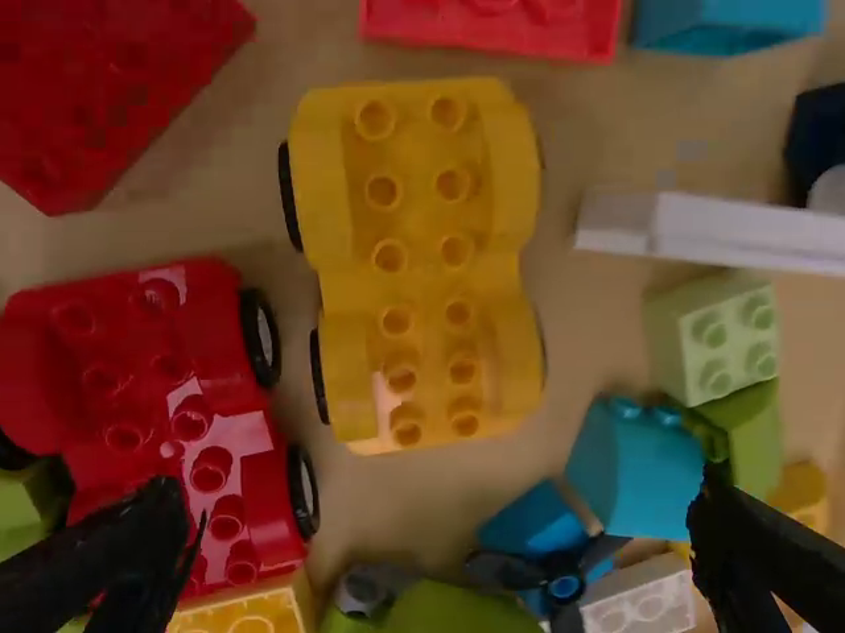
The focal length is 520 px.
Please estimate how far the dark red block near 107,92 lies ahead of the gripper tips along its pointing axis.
approximately 50 mm
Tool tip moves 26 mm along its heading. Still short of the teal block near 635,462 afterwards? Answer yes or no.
yes
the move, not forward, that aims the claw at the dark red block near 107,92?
left by 70 mm / up by 69 mm
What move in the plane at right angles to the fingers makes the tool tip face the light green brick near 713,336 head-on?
right by 84 mm / up by 0 mm
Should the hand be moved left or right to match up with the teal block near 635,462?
right
